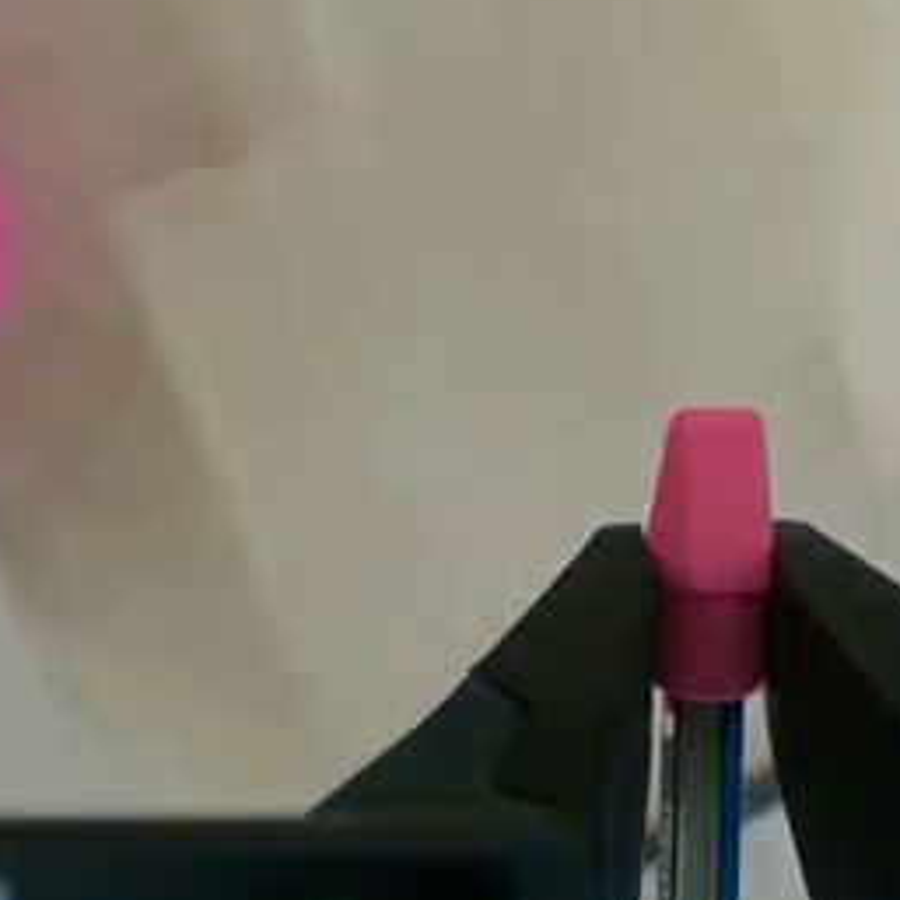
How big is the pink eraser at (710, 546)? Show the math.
Actual span ≈ 2.6 cm
Endpoints: (710, 411), (710, 702)
Span in pixels = 702 − 411 = 291 px
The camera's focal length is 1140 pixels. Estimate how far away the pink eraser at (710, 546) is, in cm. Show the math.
Depth = focal length × actual span / span in pixels = 1140 × 2.6 / 291 = 10.2 cm
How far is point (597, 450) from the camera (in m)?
0.26
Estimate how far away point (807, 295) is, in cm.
26.4
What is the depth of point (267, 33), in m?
0.22
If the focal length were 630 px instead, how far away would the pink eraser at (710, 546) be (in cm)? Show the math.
Depth = focal length × actual span / span in pixels = 630 × 2.6 / 291 = 5.6 cm
